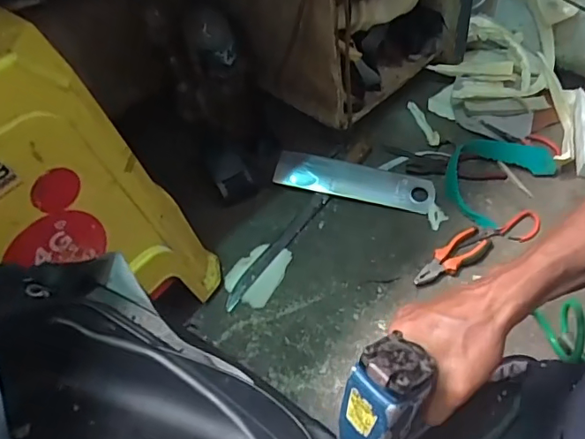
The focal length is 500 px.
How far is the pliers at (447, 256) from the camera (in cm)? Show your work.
Edge pixels: (416, 286), (489, 237)
Physical span parallel to the image plane ≈ 15.0 cm
Span in pixels = sqrt((489 - 416)^2 + (286 - 237)^2) = 88 px
Distance = focal length * physical span / span in pixels = 500 * 15.0 / 88 = 85.2 cm
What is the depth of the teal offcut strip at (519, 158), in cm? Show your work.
Edge pixels: (445, 171), (558, 171)
Physical span parallel to the image plane ≈ 21.7 cm
Span in pixels = 558 - 445 = 113 px
Distance = focal length * physical span / span in pixels = 500 * 21.7 / 113 = 96.0 cm
